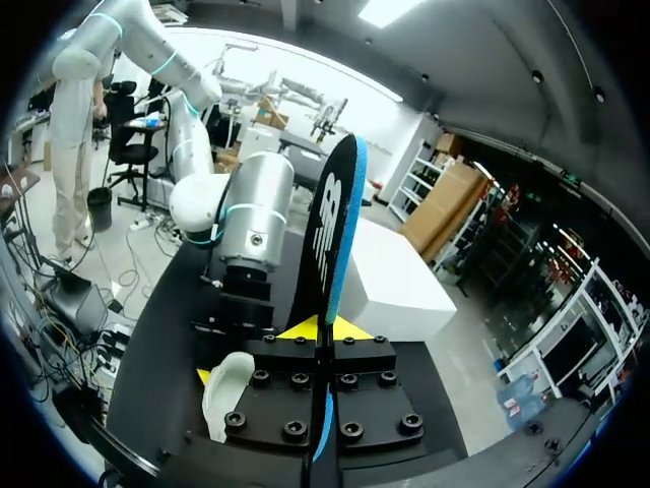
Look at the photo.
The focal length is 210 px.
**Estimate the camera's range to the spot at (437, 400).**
Approximately 37 cm.

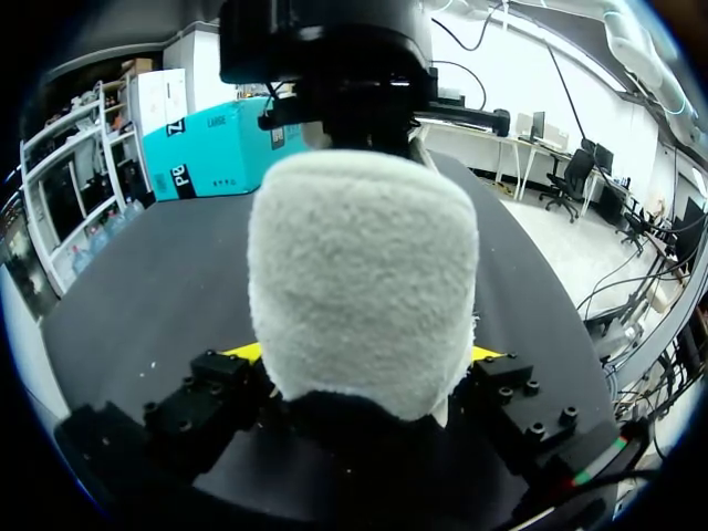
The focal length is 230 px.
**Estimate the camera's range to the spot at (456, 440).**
Approximately 8 cm.

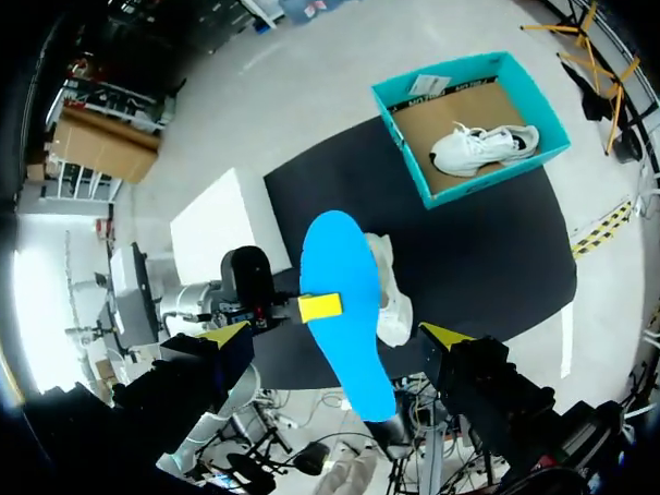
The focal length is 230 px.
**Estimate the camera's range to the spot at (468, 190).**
Approximately 44 cm.

